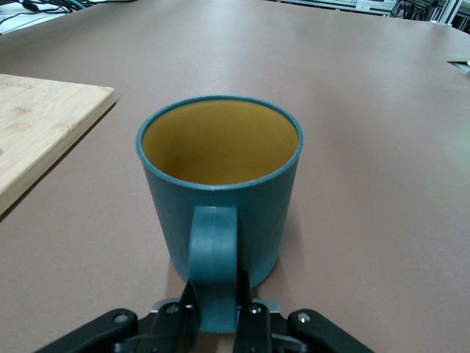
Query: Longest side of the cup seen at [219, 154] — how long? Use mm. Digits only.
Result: 116
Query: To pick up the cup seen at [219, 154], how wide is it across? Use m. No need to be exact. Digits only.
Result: 0.07
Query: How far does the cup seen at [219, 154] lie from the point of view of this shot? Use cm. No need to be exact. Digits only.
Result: 19
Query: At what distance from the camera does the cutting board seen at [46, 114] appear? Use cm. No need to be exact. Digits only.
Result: 29
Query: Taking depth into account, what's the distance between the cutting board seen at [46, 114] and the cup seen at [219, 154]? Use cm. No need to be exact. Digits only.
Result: 22
